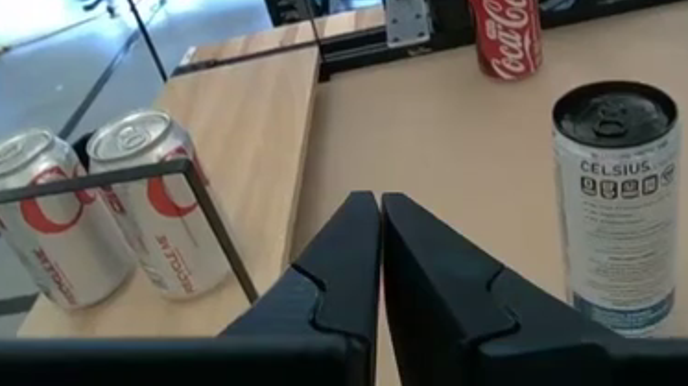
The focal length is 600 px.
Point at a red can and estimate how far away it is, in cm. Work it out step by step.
Position in the image: (506, 10)
Edge pixels: (475, 19), (536, 9)
Size in the image = √((536 − 475)² + (19 − 9)²) = 62 px
Actual size ≈ 5.9 cm
Distance = focal length × actual size / size in the image = 600 × 5.9 / 62 = 57.1 cm
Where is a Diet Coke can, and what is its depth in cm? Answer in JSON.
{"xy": [144, 137], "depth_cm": 36.1}
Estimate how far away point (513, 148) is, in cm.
52.6
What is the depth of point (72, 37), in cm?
386.7
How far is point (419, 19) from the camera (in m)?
0.743
